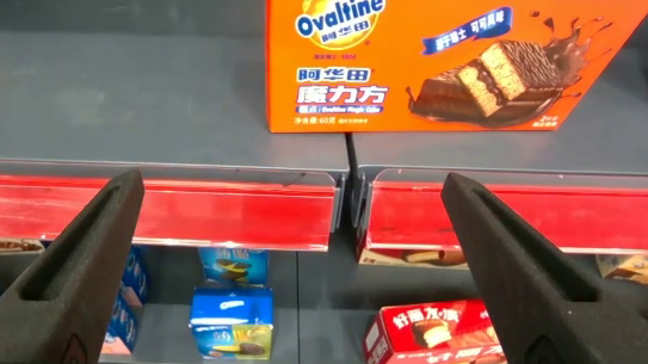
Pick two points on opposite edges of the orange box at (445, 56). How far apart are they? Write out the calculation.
True size ≈ 17.3 cm
Endpoints: (266, 56), (613, 56)
Size in the image = 613 - 266 = 347 px
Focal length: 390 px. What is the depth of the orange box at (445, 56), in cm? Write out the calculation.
Depth = focal length × true size / size in the image = 390 × 17.3 / 347 = 19.4 cm
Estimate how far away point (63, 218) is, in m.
0.224
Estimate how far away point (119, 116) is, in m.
0.241
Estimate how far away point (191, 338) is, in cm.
56.3
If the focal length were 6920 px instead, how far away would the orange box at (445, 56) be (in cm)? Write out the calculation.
Depth = focal length × true size / size in the image = 6920 × 17.3 / 347 = 345.0 cm
